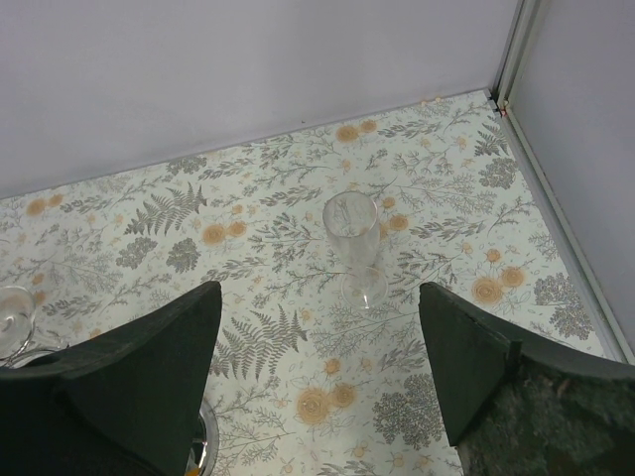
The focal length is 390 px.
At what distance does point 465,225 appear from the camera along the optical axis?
0.578 meters

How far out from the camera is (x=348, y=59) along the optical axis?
60.9cm

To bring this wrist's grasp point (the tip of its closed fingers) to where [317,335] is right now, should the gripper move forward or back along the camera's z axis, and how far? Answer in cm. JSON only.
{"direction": "forward", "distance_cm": 39.3}

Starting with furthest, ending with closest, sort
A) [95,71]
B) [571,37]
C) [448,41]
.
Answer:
[448,41] → [95,71] → [571,37]

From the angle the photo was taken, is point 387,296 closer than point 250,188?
Yes

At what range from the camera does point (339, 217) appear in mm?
384

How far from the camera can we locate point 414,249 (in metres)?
0.575

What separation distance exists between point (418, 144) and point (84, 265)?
1.990ft

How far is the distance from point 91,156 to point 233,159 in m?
0.265

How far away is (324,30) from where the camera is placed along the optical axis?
1.841 ft

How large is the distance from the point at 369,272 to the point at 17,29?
57.1 centimetres

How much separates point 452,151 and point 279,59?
0.314 m

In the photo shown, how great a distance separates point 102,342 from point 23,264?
2.515 feet

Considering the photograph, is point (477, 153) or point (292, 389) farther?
point (477, 153)

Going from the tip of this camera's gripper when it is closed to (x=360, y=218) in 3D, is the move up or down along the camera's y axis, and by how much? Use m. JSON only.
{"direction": "up", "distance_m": 0.042}

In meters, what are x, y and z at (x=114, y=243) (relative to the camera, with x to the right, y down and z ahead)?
(-0.359, 0.002, 0.672)

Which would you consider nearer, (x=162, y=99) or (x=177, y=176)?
(x=162, y=99)

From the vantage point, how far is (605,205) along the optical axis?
510 millimetres

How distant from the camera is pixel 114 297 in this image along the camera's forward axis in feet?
2.047

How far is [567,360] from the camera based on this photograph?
7.4 centimetres

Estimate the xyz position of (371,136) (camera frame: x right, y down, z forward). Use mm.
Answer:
(89, -186, 681)

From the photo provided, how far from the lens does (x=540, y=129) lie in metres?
0.635

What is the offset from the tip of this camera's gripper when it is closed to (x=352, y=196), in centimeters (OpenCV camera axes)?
(3.2, -6.4, 23.7)

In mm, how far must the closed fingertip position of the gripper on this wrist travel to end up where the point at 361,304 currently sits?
412

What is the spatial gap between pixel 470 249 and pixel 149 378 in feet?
1.760

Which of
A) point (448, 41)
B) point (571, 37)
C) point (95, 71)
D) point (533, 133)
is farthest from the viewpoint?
point (533, 133)

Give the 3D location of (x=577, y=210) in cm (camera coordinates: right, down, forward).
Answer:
(38.4, -4.7, 57.5)
